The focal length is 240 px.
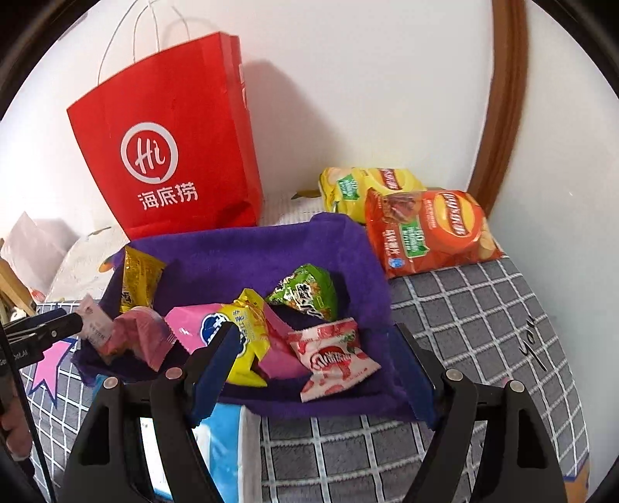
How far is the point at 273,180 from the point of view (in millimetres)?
397

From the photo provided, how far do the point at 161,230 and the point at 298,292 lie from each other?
231mm

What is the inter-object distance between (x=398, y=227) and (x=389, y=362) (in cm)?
15.3

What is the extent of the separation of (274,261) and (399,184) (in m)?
0.215

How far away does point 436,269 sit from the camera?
0.896 feet

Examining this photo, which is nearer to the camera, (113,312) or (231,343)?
(231,343)

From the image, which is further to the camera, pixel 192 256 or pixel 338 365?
pixel 192 256

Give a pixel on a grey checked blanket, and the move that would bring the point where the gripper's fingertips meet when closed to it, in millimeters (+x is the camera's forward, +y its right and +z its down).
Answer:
[484,309], offset (102, 204, 19)

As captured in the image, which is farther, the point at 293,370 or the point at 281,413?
the point at 293,370

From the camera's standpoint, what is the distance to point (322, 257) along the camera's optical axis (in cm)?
27.4

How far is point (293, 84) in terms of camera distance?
282 millimetres

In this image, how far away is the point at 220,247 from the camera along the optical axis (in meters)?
0.286

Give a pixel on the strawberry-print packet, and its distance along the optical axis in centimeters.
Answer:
[333, 356], 18.7 centimeters

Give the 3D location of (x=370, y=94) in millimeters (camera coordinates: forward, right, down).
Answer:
(304, 89, -270)

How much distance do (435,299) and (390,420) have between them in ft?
0.468

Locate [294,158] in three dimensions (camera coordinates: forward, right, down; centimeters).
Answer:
(37.4, -3.4, -17.7)

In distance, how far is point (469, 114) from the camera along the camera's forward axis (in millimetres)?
326

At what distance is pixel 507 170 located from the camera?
0.351m

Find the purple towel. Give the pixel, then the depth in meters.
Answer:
[271, 247], 0.286 meters

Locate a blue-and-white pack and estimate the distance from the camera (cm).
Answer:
(220,444), 11.0 cm

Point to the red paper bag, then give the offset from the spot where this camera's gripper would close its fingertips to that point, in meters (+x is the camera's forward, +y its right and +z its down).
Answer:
(170, 155), offset (0.086, -0.164, -0.159)

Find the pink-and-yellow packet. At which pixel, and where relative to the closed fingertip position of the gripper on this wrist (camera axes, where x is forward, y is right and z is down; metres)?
(256,332), offset (0.041, -0.045, 0.015)

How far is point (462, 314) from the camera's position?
229mm
